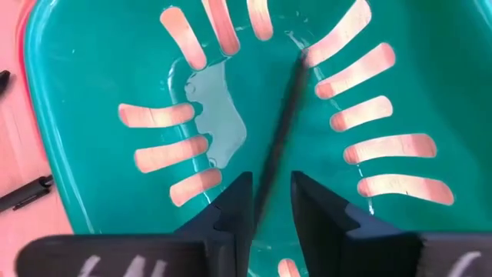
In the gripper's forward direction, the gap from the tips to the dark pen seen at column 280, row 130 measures eighty-two millimetres.
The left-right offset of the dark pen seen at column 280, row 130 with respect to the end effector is eleven millimetres right.
